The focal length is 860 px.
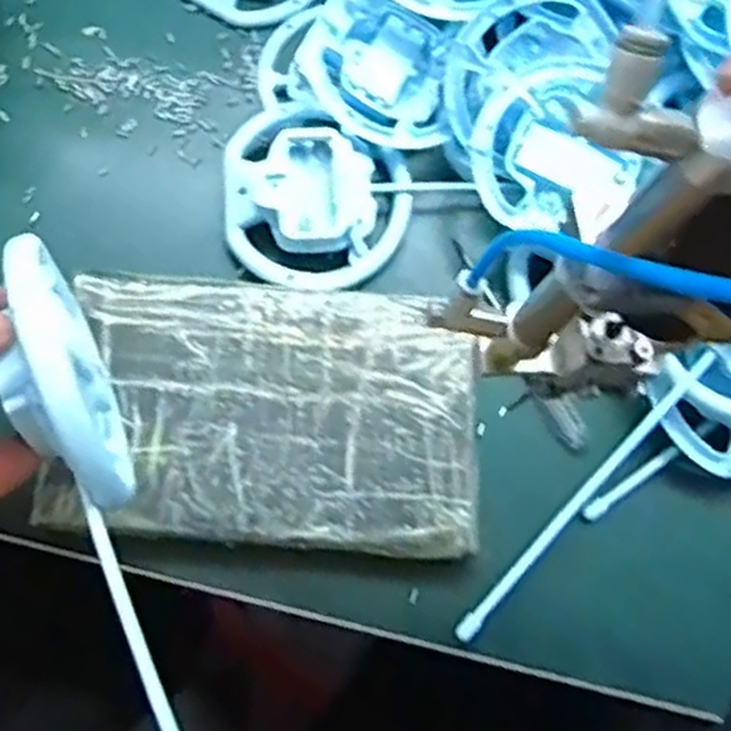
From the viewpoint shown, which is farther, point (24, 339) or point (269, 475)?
point (269, 475)

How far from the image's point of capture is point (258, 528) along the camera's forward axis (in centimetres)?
40.9

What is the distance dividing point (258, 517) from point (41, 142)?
239 millimetres

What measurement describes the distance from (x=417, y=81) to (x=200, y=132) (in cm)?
12.7

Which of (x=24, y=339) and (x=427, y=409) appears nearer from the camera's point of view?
(x=24, y=339)

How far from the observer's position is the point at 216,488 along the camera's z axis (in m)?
0.412

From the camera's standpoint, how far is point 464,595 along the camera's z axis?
1.394 feet

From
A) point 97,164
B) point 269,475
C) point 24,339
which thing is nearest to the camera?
point 24,339

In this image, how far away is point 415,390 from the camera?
16.83 inches

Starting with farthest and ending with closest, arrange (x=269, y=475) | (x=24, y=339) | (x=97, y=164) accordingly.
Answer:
1. (x=97, y=164)
2. (x=269, y=475)
3. (x=24, y=339)

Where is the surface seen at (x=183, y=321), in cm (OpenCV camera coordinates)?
(-9.1, -2.2, 42.4)

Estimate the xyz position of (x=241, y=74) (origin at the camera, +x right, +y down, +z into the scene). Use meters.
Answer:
(-0.073, -0.170, 0.481)

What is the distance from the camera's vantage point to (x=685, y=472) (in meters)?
0.450

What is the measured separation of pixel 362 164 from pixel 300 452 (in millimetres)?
152

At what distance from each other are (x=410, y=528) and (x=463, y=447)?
1.76 inches

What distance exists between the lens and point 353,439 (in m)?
0.421

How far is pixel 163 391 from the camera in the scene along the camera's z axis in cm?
41.7

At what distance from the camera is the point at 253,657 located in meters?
0.609

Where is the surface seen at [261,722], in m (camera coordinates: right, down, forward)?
(-0.067, 0.217, 0.584)

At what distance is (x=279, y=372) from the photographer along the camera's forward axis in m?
0.425

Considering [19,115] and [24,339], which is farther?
[19,115]

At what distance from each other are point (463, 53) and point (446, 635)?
284 mm

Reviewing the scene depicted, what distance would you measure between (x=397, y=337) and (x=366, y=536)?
9.3 centimetres
